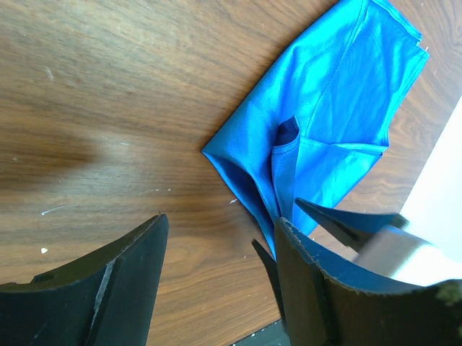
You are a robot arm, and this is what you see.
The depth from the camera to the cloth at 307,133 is 29 cm.
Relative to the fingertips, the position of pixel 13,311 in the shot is lower.
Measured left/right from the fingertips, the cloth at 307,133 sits 8 cm right.
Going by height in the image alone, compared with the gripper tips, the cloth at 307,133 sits higher.
